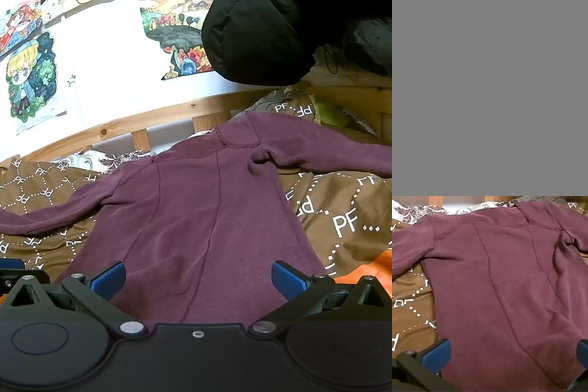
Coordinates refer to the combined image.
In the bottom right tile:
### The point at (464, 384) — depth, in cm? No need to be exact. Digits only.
20

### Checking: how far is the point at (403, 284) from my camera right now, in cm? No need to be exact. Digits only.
32

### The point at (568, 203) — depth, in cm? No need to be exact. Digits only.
51

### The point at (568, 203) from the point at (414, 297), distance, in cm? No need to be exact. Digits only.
49

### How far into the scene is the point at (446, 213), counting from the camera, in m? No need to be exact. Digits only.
0.54

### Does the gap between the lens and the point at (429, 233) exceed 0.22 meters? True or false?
True

